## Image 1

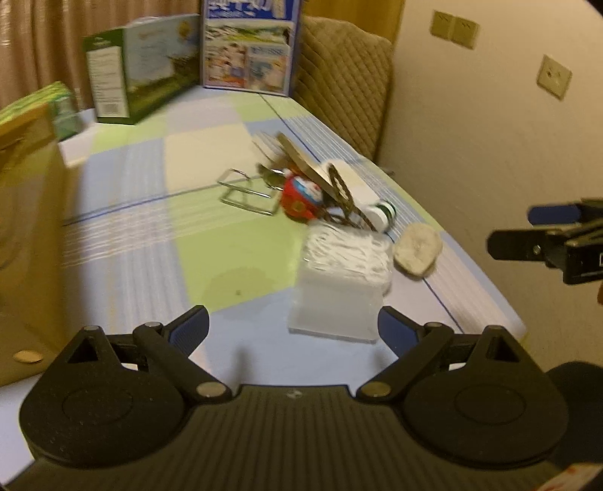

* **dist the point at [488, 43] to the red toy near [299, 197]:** 0.745 meters
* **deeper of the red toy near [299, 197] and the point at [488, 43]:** the point at [488, 43]
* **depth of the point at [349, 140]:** 0.880 meters
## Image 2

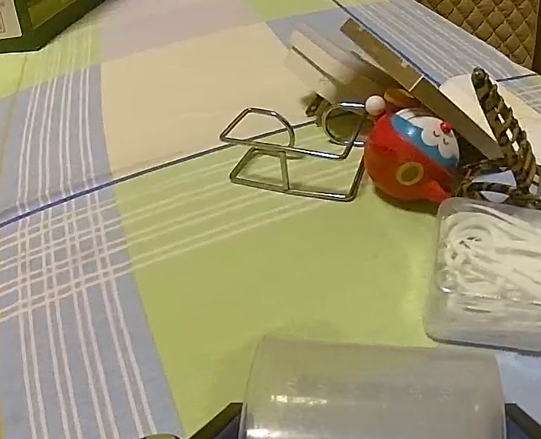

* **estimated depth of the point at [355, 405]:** 0.134 meters
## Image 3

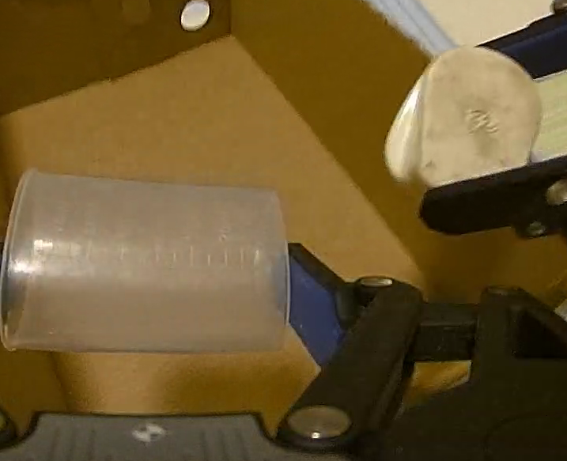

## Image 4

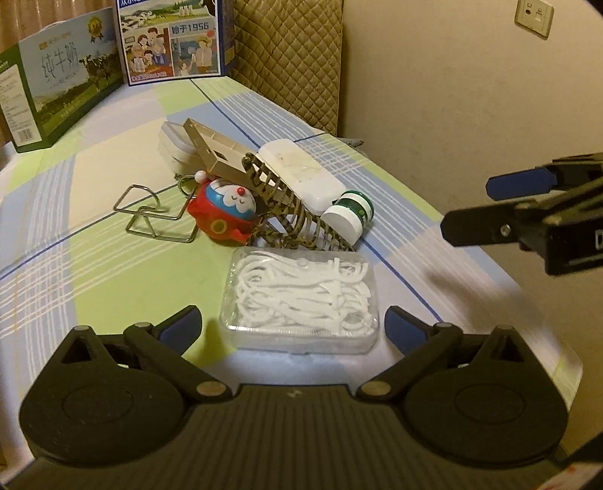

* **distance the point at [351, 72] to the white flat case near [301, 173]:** 0.734 meters
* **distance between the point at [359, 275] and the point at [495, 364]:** 0.108 meters
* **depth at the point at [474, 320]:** 0.169 meters
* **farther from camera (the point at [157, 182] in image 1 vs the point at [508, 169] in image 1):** the point at [508, 169] in image 1
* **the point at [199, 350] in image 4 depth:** 0.154 meters
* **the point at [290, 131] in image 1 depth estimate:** 0.472 meters
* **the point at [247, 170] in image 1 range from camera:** 0.375 meters
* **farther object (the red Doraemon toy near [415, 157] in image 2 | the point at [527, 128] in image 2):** the point at [527, 128] in image 2
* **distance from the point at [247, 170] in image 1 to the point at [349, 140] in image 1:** 0.608 meters
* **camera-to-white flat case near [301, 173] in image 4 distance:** 0.245 meters
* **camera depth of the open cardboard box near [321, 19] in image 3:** 0.323 meters
